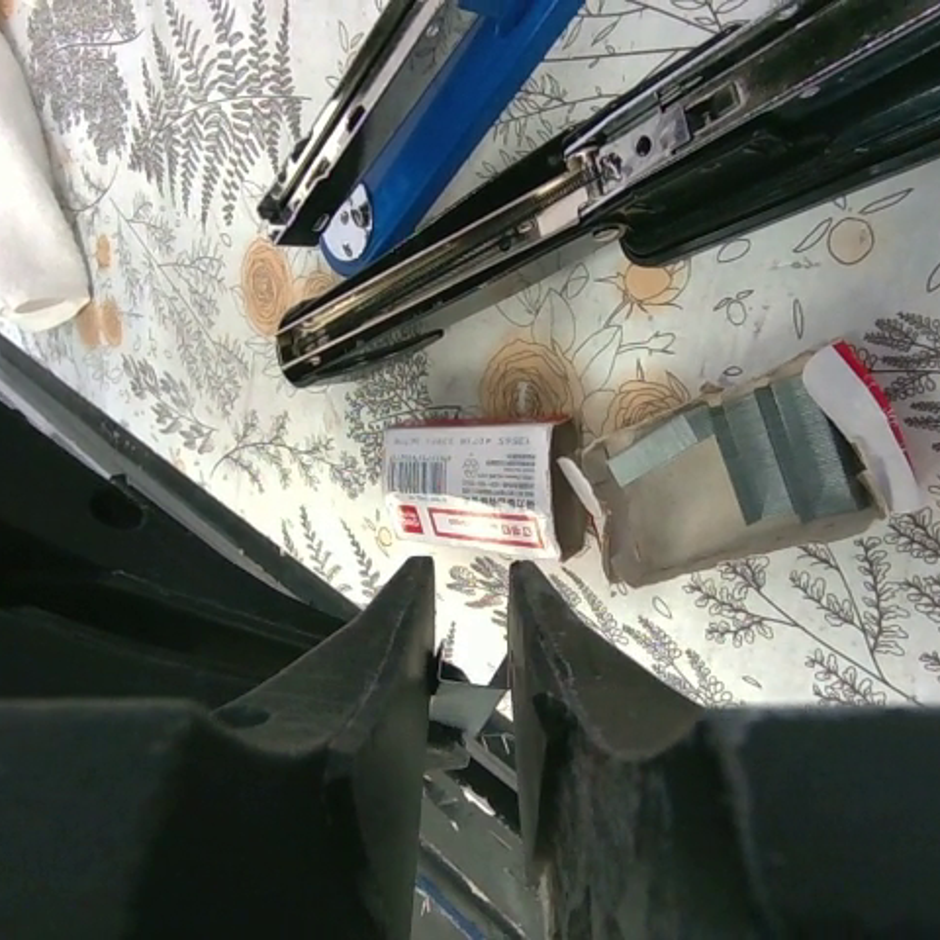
Between the stapler and the open tray, the one that comes first in depth is the open tray.
From where the picture was taken, the box is about 22.4 cm away.
The depth of the metal channel is 20.6 cm.
